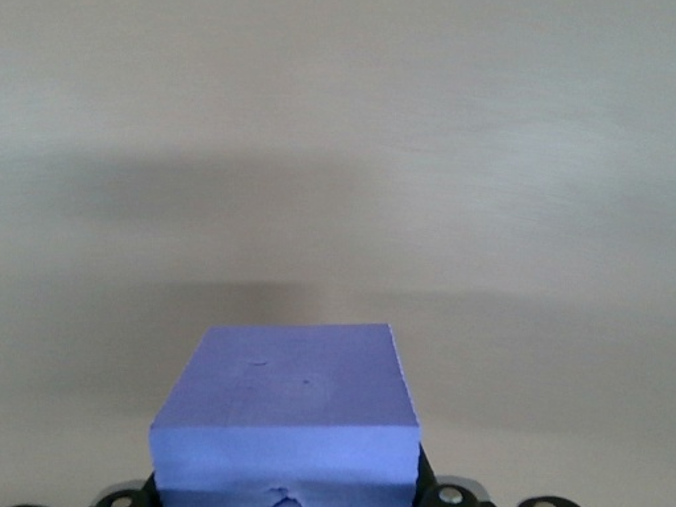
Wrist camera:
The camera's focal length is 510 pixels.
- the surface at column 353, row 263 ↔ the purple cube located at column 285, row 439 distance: 0.141 m
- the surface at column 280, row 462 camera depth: 0.112 m
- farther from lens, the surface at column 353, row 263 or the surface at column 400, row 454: The surface at column 353, row 263
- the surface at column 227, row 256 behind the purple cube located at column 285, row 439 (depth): 0.135 m
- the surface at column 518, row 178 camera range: 0.239 m
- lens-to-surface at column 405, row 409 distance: 0.119 m
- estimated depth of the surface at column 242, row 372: 0.135 m
